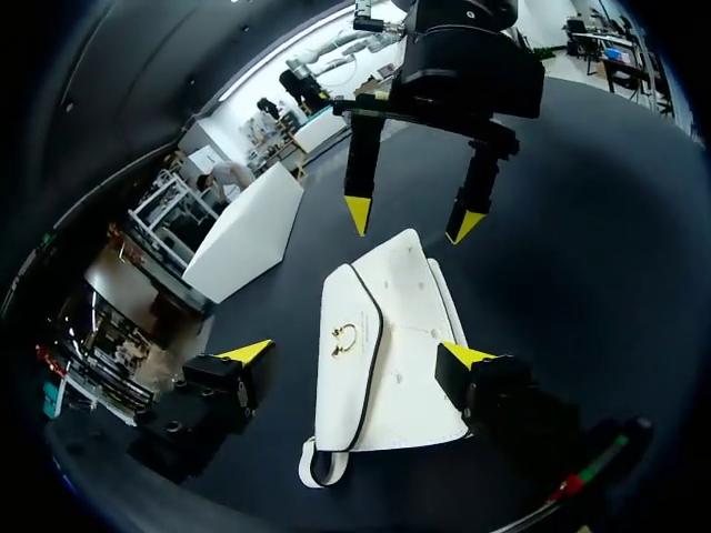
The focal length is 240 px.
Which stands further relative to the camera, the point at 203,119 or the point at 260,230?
the point at 203,119

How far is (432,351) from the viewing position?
154 millimetres

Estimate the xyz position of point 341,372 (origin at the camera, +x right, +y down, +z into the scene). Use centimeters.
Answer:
(-1.2, 9.3, 18.7)

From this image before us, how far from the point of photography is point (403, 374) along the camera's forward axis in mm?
155

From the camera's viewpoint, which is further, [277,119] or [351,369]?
[277,119]

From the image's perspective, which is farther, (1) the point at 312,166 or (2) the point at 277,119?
(2) the point at 277,119

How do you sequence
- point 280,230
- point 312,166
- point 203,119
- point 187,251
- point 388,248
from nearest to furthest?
1. point 388,248
2. point 280,230
3. point 312,166
4. point 187,251
5. point 203,119

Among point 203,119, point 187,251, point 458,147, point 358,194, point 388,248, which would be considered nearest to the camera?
point 358,194

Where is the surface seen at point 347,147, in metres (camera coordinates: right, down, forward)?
(-0.034, -0.496, 0.906)

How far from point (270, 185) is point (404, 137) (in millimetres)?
419

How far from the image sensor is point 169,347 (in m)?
2.74

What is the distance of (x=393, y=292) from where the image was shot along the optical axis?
0.688ft

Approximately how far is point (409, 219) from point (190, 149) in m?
5.38

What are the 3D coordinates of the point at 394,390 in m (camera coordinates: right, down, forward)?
(0.029, 0.091, 0.151)

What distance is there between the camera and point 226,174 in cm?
350.6

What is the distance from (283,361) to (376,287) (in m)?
0.20

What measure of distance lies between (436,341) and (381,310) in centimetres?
6.1

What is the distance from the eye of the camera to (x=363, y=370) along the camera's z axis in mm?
173

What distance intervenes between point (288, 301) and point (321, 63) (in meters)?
2.38

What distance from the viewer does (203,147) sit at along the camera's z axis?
3.69 m

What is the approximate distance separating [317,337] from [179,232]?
3738 millimetres

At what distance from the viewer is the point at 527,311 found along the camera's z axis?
17.6cm

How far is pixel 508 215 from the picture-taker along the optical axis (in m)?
0.25
